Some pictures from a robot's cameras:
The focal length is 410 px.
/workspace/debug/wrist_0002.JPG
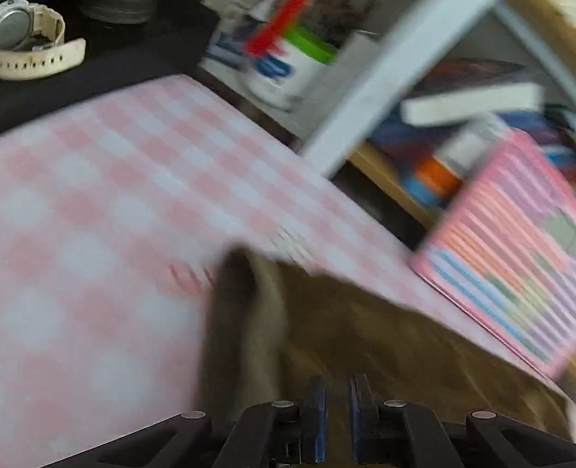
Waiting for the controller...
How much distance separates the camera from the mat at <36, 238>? Estimated at 0.193 meters.
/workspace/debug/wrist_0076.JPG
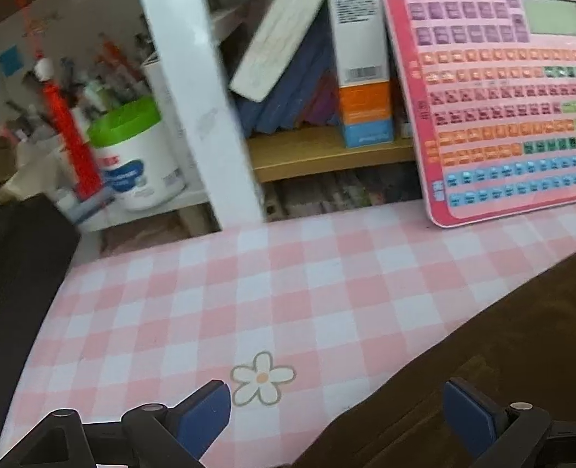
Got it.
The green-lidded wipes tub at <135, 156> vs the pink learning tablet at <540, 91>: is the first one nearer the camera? no
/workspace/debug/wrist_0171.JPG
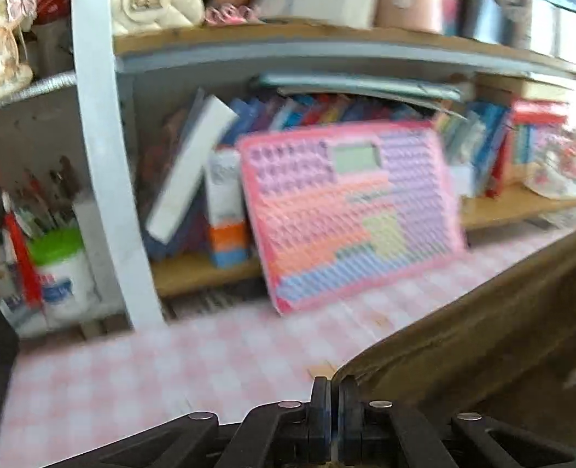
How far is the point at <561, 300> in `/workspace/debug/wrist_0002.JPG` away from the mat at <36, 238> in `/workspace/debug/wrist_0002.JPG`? About 0.573 meters.
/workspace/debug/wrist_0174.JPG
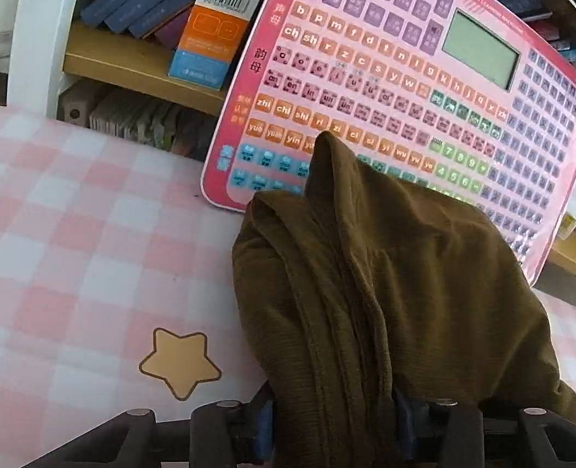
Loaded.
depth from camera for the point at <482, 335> Looks like 0.158 meters.
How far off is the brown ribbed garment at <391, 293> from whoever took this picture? Close to 0.153 meters.
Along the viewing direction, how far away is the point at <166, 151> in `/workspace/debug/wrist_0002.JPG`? The camera is 0.316 meters from the point at <166, 151> in `/workspace/debug/wrist_0002.JPG`.
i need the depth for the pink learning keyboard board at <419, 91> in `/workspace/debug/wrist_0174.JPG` About 0.253 meters.
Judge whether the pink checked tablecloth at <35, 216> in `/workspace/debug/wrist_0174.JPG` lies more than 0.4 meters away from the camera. no
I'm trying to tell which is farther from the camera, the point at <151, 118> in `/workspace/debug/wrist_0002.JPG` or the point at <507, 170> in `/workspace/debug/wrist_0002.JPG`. The point at <507, 170> in `/workspace/debug/wrist_0002.JPG` is farther.
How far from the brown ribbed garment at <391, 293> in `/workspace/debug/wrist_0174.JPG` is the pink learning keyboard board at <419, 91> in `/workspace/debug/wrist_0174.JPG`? It comes to 0.163 meters.
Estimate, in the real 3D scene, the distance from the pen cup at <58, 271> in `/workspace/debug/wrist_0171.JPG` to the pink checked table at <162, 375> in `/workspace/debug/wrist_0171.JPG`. 0.204 meters or so.
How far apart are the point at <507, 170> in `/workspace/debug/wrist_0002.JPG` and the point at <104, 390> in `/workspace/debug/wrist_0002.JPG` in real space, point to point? Roughly 0.443 meters.
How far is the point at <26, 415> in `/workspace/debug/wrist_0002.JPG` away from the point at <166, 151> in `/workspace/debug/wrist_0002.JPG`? My estimate is 0.229 meters.
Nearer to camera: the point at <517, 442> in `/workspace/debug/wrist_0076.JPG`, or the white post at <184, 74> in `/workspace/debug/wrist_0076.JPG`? Should be the point at <517, 442> in `/workspace/debug/wrist_0076.JPG`.
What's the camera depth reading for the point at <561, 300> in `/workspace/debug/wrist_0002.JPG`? Roughly 0.457 meters.
